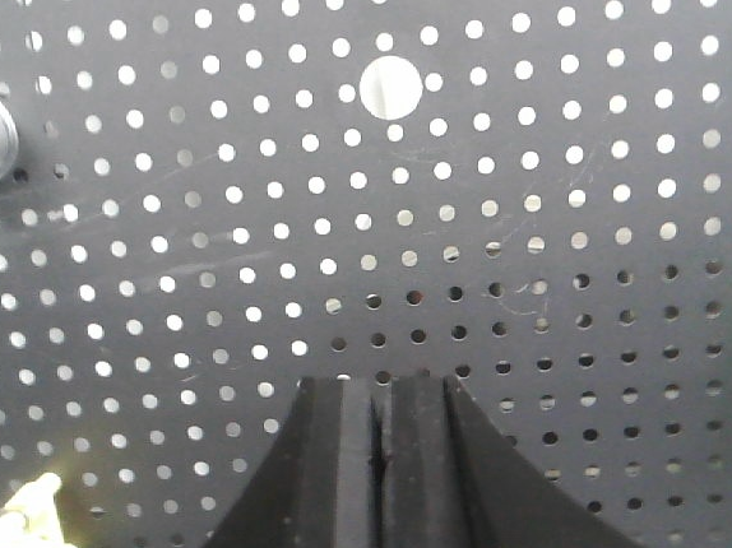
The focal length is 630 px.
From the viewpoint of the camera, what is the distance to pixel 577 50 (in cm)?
22.8

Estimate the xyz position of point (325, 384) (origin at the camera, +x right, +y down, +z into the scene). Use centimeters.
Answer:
(-0.7, 1.9, 11.0)

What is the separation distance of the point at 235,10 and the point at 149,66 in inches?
1.53

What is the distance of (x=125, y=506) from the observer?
0.280 meters

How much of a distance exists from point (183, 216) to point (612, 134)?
0.545ft

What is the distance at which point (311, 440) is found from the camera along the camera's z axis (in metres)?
0.094

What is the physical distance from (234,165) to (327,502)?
0.607 feet

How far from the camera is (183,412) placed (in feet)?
0.880

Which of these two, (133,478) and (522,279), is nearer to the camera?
(522,279)

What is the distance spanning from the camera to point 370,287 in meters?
0.251

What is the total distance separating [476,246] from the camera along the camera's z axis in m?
0.244

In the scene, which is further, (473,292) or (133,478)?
(133,478)

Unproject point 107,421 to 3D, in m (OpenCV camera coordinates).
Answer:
(-0.107, 0.061, 0.271)

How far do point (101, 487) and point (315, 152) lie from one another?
0.170 meters

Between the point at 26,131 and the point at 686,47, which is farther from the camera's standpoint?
the point at 26,131

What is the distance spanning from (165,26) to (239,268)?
0.095m

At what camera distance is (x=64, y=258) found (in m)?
0.258

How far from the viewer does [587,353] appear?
9.85 inches

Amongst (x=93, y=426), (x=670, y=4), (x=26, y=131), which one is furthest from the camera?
(x=93, y=426)

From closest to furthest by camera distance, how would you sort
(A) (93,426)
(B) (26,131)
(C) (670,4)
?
(C) (670,4), (B) (26,131), (A) (93,426)

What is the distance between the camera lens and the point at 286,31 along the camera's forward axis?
235 millimetres

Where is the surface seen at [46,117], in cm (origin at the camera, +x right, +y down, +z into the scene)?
(-12.3, -6.0, 24.9)

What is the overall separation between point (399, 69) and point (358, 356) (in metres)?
0.113
